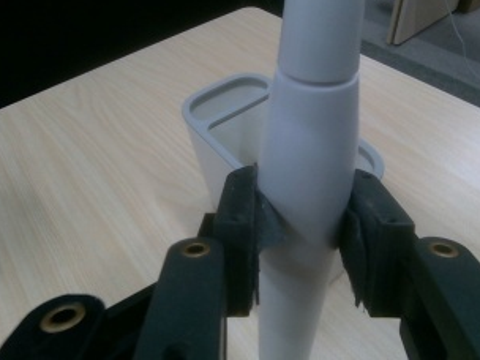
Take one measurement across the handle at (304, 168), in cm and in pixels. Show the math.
Actual size ≈ 2.4 cm
Edges: (257, 163), (353, 175)
Apparent size = sqrt((353 - 257)^2 + (175 - 163)^2) = 97 px
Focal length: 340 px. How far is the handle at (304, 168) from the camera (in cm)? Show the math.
Distance = focal length * actual size / apparent size = 340 * 2.4 / 97 = 8.4 cm
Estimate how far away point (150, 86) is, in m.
0.477
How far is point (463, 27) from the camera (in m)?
1.846
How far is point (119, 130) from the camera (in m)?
0.419
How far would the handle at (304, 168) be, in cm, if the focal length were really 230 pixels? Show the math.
Distance = focal length * actual size / apparent size = 230 * 2.4 / 97 = 5.7 cm
